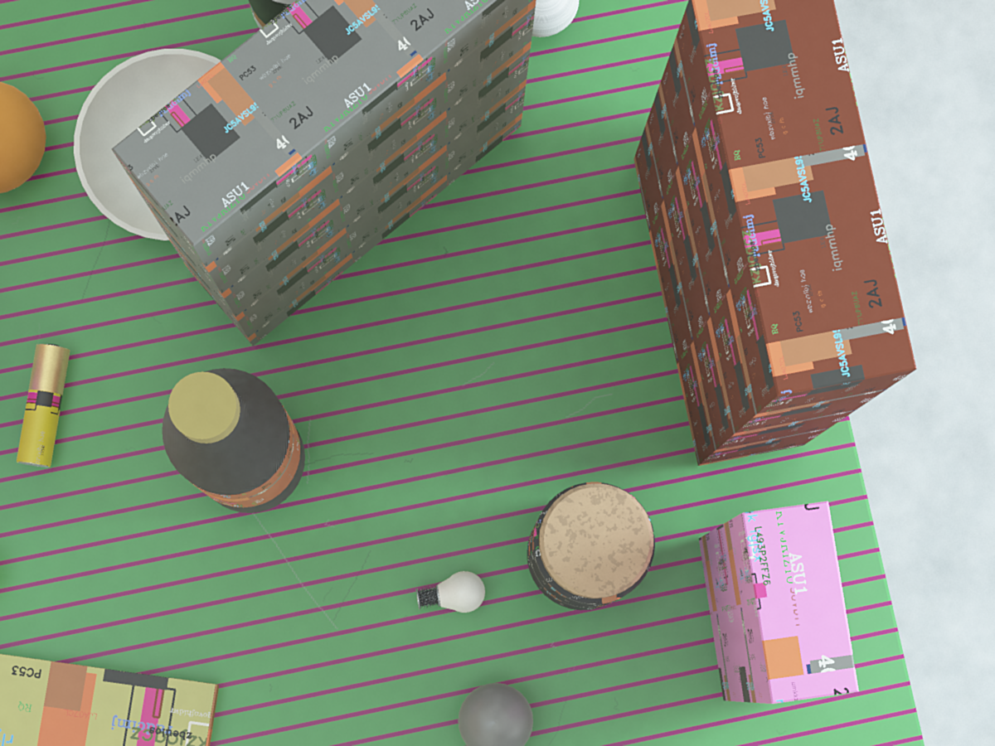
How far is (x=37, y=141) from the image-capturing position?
3.874 feet

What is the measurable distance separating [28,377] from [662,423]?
1.145 feet

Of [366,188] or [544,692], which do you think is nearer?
[366,188]

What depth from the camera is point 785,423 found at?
41.01 inches

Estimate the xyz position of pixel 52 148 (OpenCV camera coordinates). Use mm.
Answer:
(-248, -125, 1219)

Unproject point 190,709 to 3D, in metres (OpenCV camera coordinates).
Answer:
(-0.164, 0.179, 1.167)

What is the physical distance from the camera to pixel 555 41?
1.234 meters

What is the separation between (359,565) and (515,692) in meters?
0.112

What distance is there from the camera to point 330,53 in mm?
941

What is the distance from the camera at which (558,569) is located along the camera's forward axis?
42.06 inches

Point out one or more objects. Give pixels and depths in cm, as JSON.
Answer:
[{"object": "bottle", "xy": [233, 439], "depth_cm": 100.3}]

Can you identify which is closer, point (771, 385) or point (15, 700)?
point (771, 385)

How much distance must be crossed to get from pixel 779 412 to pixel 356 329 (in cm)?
30.9

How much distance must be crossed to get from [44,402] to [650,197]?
345 millimetres

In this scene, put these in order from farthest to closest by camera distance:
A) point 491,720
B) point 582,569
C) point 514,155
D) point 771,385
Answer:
1. point 514,155
2. point 491,720
3. point 582,569
4. point 771,385

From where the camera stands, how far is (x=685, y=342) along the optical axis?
1.157m

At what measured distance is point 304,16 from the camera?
3.094 feet

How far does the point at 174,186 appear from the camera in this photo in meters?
0.931
